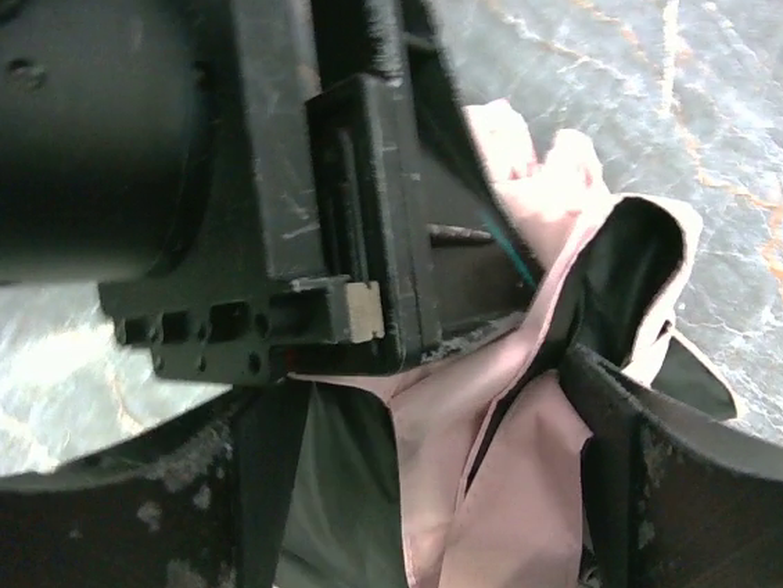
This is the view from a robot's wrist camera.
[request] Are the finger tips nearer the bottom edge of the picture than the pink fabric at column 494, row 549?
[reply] no
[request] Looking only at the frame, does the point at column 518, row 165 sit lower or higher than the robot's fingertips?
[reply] higher
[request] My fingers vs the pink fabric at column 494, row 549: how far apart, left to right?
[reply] 1.5 cm to the right
